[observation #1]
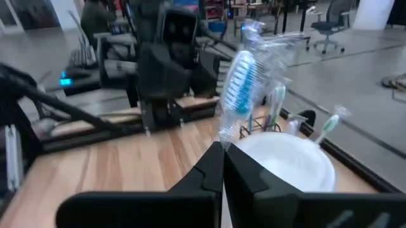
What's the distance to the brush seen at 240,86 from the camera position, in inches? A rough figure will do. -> 4
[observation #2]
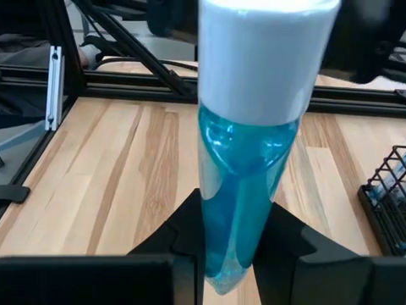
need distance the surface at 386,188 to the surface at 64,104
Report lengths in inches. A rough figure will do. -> 22
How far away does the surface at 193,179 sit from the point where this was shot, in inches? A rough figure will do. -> 17
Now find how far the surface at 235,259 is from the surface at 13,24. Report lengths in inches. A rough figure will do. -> 52
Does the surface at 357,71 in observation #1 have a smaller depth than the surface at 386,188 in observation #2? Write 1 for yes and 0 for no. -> 0
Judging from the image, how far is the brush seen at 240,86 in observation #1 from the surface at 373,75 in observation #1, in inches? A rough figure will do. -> 156
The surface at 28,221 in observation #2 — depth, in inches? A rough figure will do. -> 14
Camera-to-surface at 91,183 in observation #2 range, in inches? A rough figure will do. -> 16
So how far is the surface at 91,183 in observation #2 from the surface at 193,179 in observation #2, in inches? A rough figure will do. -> 6
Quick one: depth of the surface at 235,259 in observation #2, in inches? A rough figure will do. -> 3
